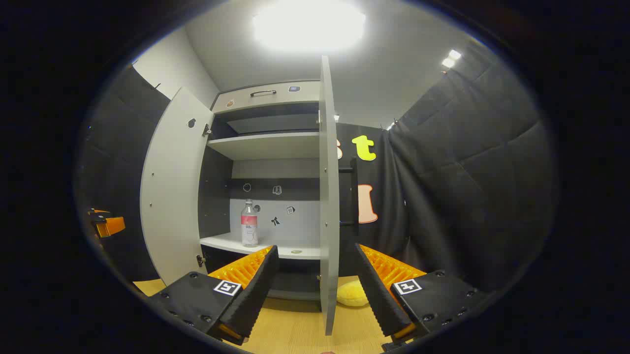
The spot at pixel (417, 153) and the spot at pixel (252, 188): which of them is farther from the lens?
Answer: That's the spot at pixel (417, 153).
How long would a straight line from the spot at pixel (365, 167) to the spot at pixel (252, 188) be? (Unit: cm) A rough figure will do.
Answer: That's roughly 82 centimetres.
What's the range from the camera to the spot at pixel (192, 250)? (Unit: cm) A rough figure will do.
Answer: About 39 centimetres from the camera.
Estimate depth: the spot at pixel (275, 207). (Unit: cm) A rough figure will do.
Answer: Close to 76 centimetres.
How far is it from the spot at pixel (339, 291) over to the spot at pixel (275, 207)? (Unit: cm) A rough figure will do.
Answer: Roughly 57 centimetres.
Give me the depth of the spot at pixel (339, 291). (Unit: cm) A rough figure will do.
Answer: 55 centimetres, roughly.
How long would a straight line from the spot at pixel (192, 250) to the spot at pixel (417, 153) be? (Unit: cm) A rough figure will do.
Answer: Roughly 137 centimetres in a straight line.
